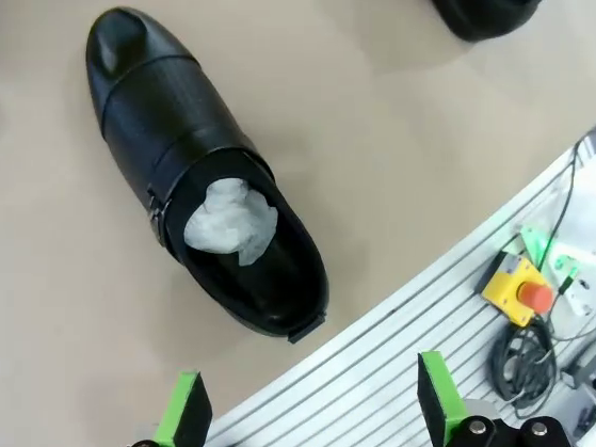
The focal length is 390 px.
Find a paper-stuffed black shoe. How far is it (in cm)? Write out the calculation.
Pixel: (172, 133)
Endpoints: (148, 211), (251, 142)
Span in pixels = sqrt((251 - 148)^2 + (211 - 142)^2) = 124 px
Actual span: about 7.2 cm
Distance = focal length * actual span / span in pixels = 390 * 7.2 / 124 = 22.6 cm
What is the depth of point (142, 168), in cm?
21.8
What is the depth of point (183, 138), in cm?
20.5
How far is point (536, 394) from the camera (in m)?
0.564
